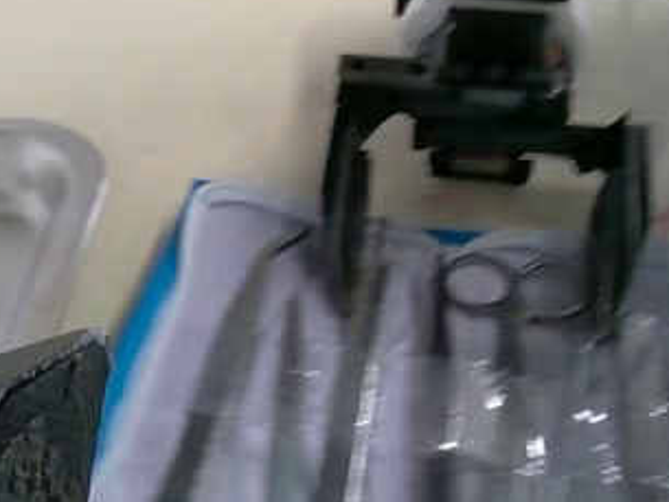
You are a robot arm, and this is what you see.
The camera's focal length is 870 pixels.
Of point x=18, y=421 and point x=637, y=299, the one nearer the lens is point x=18, y=421.
Point x=452, y=408 is at a depth of 242 mm.
The z-distance from the camera to point x=305, y=323 is 268 mm.
Point x=18, y=421 and point x=637, y=299 sit about 231 mm from each other.
Between point x=323, y=261 and point x=134, y=450, the one that comes first in depth is point x=134, y=450.
The distance from point x=305, y=323 to point x=323, y=261 is 27 mm.
Point x=602, y=290 appears at a camera distance of 261 mm.
